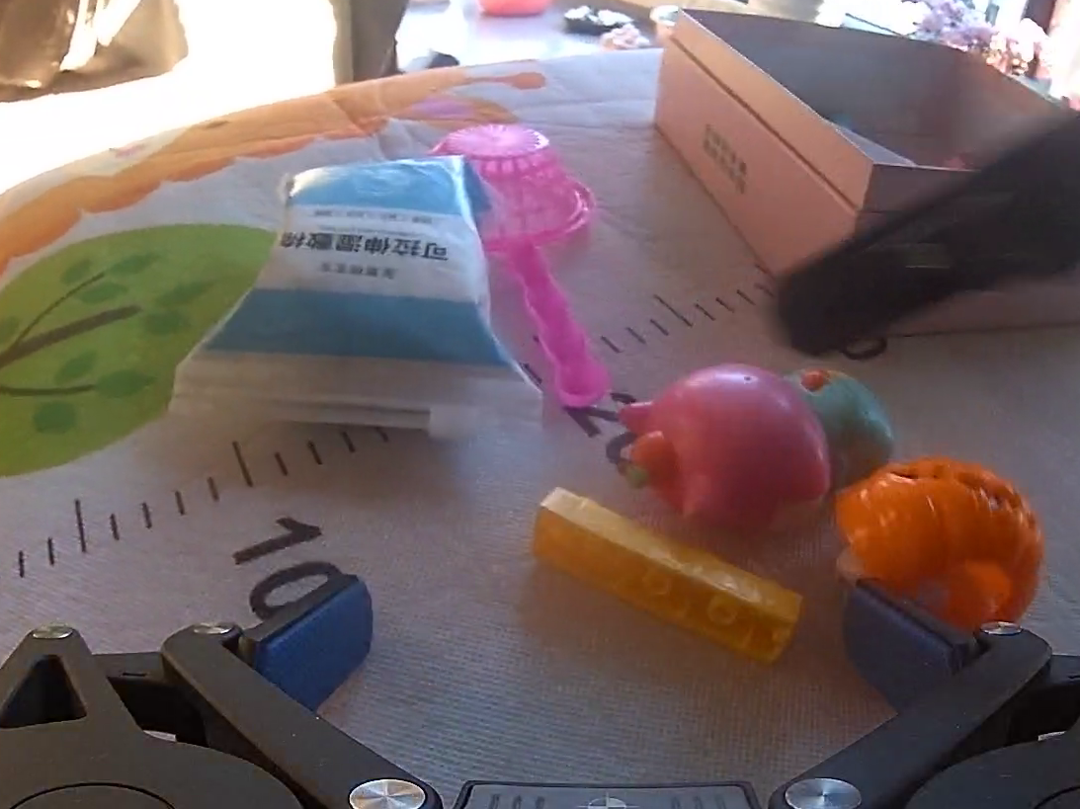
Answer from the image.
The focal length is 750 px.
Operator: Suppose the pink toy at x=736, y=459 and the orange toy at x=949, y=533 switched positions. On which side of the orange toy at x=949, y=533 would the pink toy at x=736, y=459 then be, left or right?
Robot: right
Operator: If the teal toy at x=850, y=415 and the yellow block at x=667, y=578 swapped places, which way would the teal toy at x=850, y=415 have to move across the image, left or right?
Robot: left
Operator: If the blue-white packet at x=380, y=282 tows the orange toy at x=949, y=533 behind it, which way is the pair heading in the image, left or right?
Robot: left
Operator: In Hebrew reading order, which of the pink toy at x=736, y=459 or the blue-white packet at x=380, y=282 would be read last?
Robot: the blue-white packet
